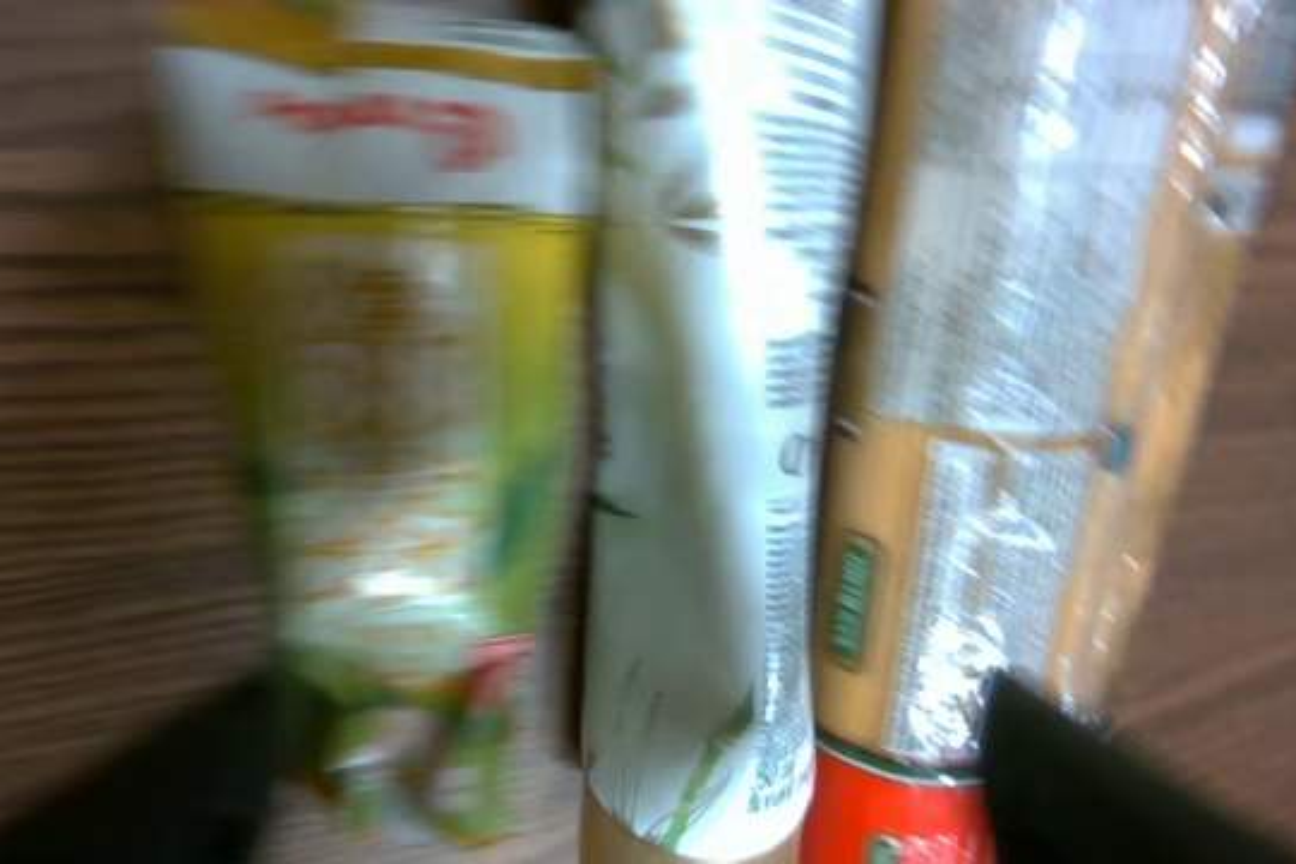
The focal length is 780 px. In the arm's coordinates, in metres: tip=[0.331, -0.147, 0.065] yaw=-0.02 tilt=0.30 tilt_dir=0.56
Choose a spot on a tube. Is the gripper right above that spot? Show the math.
Tube: at (709, 409)
Spot straight below the gripper: (559, 589)
Gap right in the picture ~ 0.021 m
Gap up in the picture ~ 0.029 m
Picture right, in the arm's axes = (cos(yaw), sin(yaw)) = (cos(-0.02), sin(-0.02)) = (1.000, -0.020)
Picture up, in the arm's axes = (-sin(yaw), cos(yaw)) = (0.020, 1.000)
Move = gap right * picture right + gap up * picture up = 0.021 * (1.000, -0.020) + 0.029 * (0.020, 1.000) = (0.022, 0.029) m
Target = tip + move = (0.331, -0.147) + (0.022, 0.029) = (0.353, -0.118) m
Length of the move = sqrt(0.022**2 + 0.029**2) = 0.036 m
Lined up (within 0.02 m)? 0.036 >= 0.02, so no
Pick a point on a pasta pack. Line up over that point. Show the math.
Pasta pack: at (1045, 361)
Spot straight below the gripper: (559, 589)
Gap right in the picture ~ 0.091 m
Gap up in the picture ~ 0.032 m
Picture right, in the arm's axes = (cos(yaw), sin(yaw)) = (cos(-0.02), sin(-0.02)) = (1.000, -0.020)
Picture up, in the arm's axes = (-sin(yaw), cos(yaw)) = (0.020, 1.000)
Move = gap right * picture right + gap up * picture up = 0.091 * (1.000, -0.020) + 0.032 * (0.020, 1.000) = (0.092, 0.030) m
Target = tip + move = (0.331, -0.147) + (0.092, 0.030) = (0.423, -0.117) m
Length of the move = sqrt(0.092**2 + 0.030**2) = 0.097 m
Lined up before the move (within 0.02 m)? 0.097 >= 0.02, so no
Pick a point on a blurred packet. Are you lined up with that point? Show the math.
Blurred packet: at (385, 433)
Spot straight below the gripper: (559, 589)
Gap right in the picture ~ -0.025 m
Gap up in the picture ~ 0.030 m
Picture right, in the arm's axes = (cos(yaw), sin(yaw)) = (cos(-0.02), sin(-0.02)) = (1.000, -0.020)
Picture up, in the arm's axes = (-sin(yaw), cos(yaw)) = (0.020, 1.000)
Move = gap right * picture right + gap up * picture up = -0.025 * (1.000, -0.020) + 0.030 * (0.020, 1.000) = (-0.024, 0.030) m
Target = tip + move = (0.331, -0.147) + (-0.024, 0.030) = (0.307, -0.117) m
Length of the move = sqrt((-0.024)**2 + 0.030**2) = 0.038 m
Lined up (within 0.02 m)? 0.038 >= 0.02, so no
